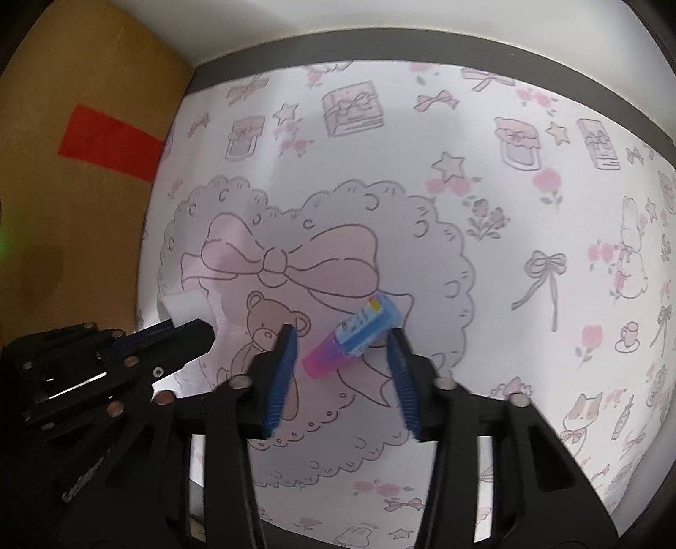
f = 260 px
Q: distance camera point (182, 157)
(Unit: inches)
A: roughly 7.6 inches
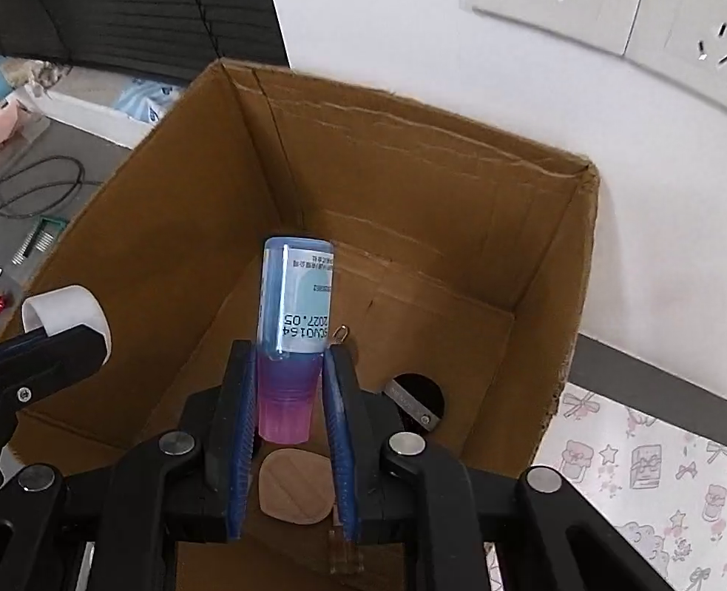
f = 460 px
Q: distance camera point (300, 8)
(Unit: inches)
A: roughly 9.6 inches
